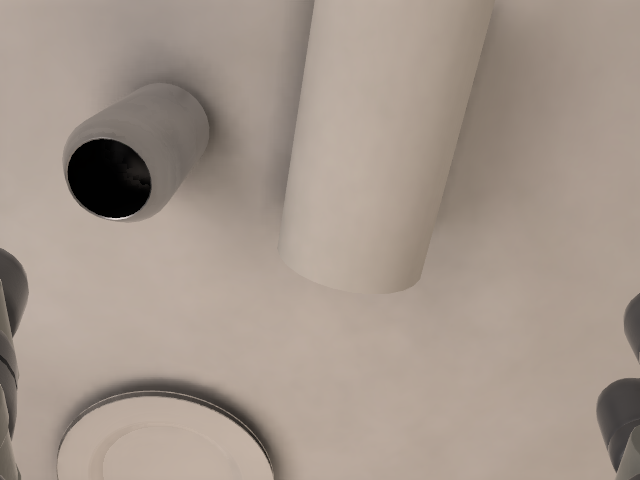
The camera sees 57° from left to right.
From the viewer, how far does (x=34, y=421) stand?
69.6 cm

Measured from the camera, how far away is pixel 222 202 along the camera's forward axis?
1.888 feet

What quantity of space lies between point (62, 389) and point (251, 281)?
0.266m

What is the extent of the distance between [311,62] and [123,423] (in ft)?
1.536

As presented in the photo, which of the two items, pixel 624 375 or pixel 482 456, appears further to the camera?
pixel 482 456

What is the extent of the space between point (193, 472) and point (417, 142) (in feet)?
1.657

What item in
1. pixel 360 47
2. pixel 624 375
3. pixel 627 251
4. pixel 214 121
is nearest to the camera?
pixel 360 47

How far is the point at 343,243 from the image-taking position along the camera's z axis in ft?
1.475

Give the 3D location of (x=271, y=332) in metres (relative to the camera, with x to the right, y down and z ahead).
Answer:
(-0.052, 0.100, 0.637)

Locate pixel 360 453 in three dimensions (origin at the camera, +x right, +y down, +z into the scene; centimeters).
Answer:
(4.8, 25.5, 70.5)

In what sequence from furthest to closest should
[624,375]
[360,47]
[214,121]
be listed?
[624,375] > [214,121] > [360,47]

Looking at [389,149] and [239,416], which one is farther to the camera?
[239,416]

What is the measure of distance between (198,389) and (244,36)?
38.9 centimetres

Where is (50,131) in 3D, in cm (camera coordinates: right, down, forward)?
(-25.2, -10.1, 55.0)

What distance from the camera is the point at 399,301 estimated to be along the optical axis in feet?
2.024

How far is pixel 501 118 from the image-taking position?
535mm

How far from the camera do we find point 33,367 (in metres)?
0.663

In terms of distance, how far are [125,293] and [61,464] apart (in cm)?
24.4

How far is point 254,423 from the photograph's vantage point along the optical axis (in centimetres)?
68.9

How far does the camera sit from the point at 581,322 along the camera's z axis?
2.042 feet

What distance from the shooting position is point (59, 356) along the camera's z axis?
25.83 inches

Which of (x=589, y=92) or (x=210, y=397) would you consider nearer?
(x=589, y=92)

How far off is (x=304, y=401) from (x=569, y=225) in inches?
13.51
